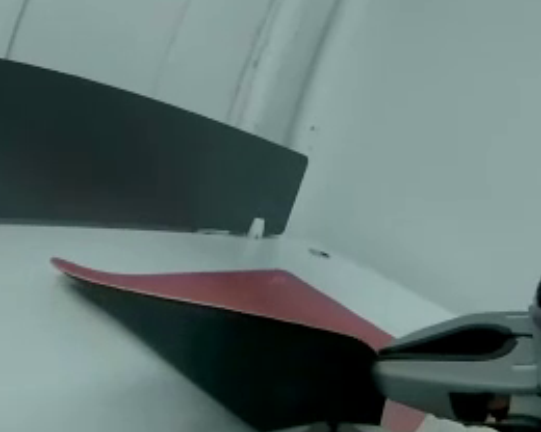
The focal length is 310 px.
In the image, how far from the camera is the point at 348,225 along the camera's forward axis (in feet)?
3.17

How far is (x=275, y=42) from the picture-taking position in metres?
0.73

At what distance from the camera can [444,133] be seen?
79.7 centimetres

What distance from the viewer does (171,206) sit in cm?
65.9

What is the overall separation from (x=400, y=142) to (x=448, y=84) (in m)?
0.22

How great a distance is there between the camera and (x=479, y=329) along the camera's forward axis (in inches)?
6.64

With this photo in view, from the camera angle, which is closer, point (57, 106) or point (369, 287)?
point (57, 106)

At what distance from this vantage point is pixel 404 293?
29.67 inches

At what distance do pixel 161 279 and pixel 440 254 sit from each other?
699mm

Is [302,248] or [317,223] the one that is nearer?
[302,248]

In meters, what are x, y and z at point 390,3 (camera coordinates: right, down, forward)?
(0.363, -0.728, 0.931)

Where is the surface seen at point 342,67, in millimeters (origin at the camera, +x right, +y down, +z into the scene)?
(199, -449, 903)

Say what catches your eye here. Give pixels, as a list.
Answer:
- lifted mat (232, 300)

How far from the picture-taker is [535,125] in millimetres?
640

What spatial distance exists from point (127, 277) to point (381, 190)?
0.73 m

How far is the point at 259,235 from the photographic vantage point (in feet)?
2.73

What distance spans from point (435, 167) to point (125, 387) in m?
0.86

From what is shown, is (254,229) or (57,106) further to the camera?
(254,229)
